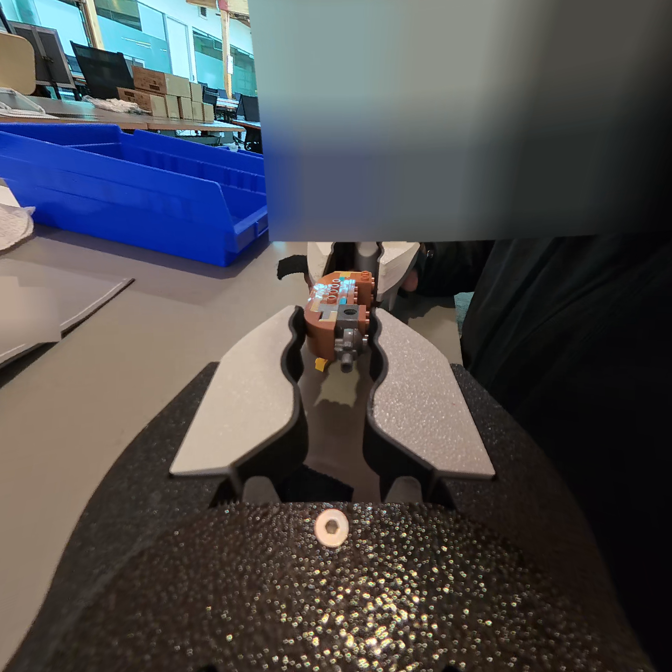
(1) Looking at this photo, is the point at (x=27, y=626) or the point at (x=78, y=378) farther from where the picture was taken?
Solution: point at (x=78, y=378)
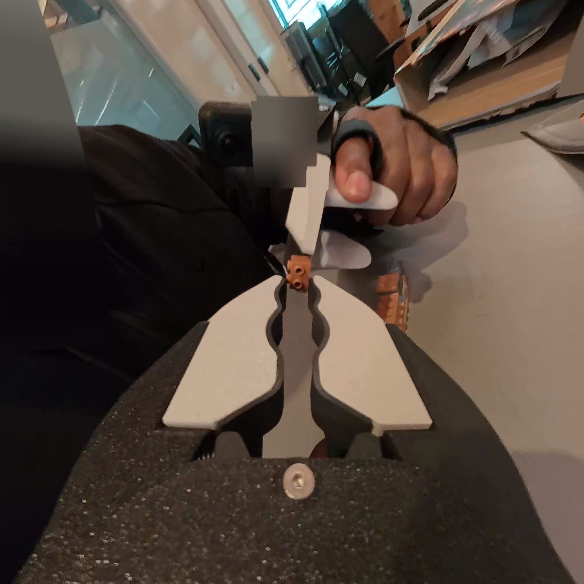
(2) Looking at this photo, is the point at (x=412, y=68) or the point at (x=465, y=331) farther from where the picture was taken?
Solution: point at (x=412, y=68)
